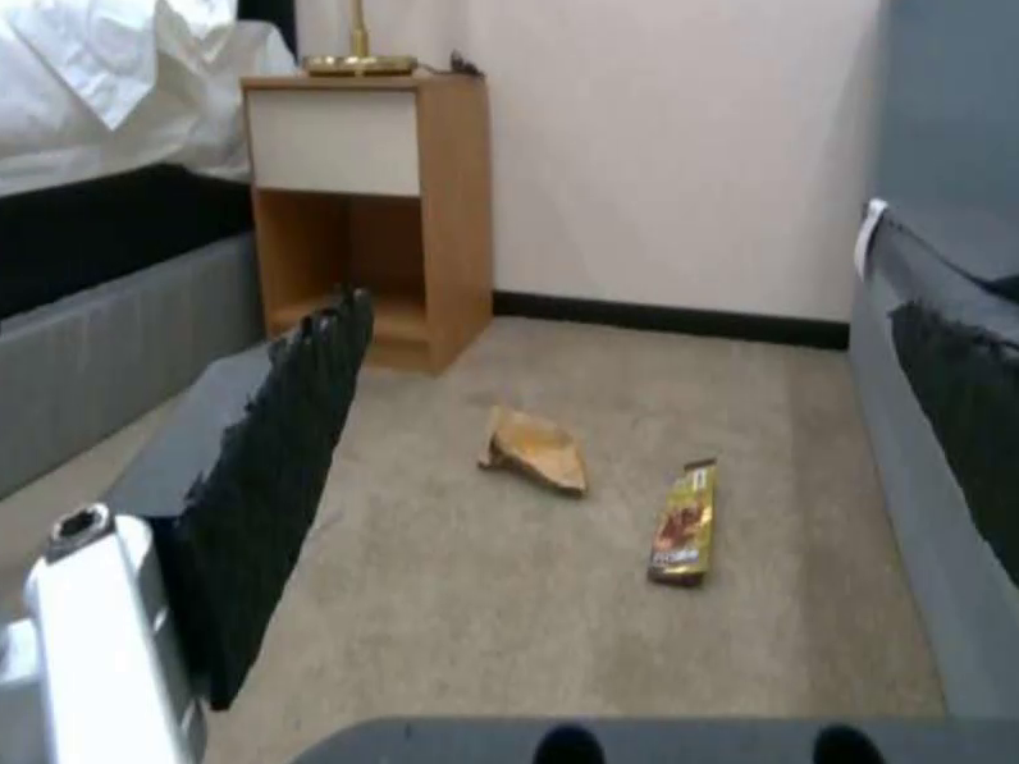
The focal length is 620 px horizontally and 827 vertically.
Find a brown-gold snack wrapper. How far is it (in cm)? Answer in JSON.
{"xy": [680, 558], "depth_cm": 79.4}
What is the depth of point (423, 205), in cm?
119.6
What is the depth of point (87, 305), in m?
1.003
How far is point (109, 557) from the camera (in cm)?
6.4
